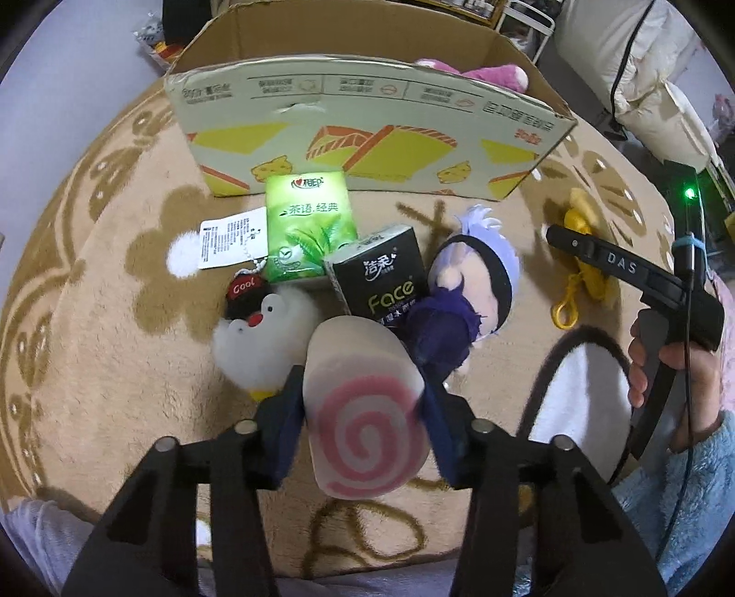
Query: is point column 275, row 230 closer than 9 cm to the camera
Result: no
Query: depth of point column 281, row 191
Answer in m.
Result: The camera is 0.155 m from point column 281, row 191.
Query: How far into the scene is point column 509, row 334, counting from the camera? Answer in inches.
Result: Somewhere near 7.3 in.
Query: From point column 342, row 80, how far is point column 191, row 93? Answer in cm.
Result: Estimated: 7.3 cm.
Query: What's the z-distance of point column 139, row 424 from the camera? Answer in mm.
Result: Depth: 124 mm.
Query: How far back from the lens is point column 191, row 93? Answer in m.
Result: Roughly 0.088 m from the viewpoint.
